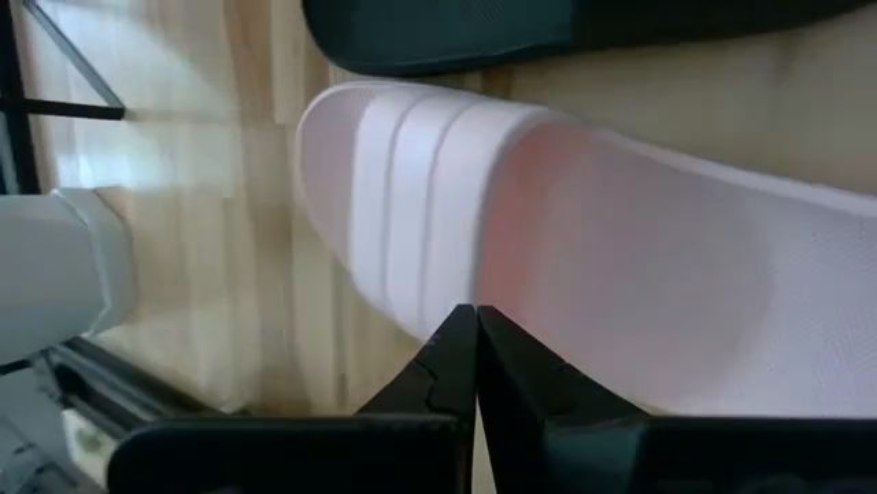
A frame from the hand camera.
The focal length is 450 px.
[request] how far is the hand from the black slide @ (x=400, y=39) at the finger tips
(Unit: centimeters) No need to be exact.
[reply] 13 centimetres
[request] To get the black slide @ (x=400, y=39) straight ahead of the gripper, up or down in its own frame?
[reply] up
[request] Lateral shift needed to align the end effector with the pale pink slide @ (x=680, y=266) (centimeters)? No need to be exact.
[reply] right by 7 centimetres
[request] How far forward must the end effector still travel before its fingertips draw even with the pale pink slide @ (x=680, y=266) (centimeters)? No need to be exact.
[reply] 5 centimetres
